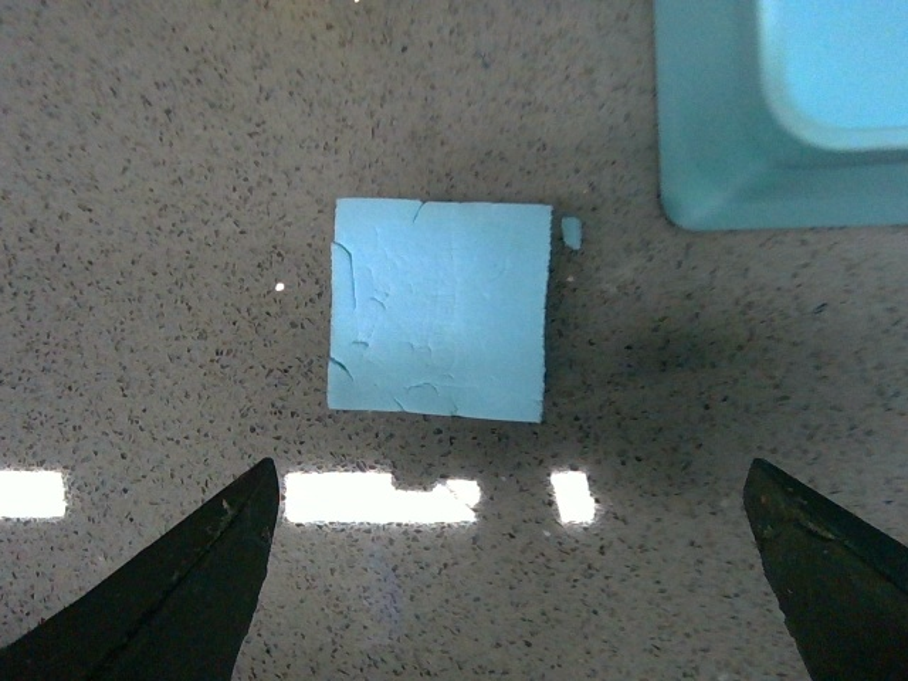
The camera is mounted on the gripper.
how much do we translate the arm in the plane at right angles to the fingers to target the block seen at x=440, y=284
1.2 cm to the left and 0.8 cm up.
Along the approach direction, how far is the block seen at x=440, y=284 past the fingertips?
Approx. 6.4 cm.
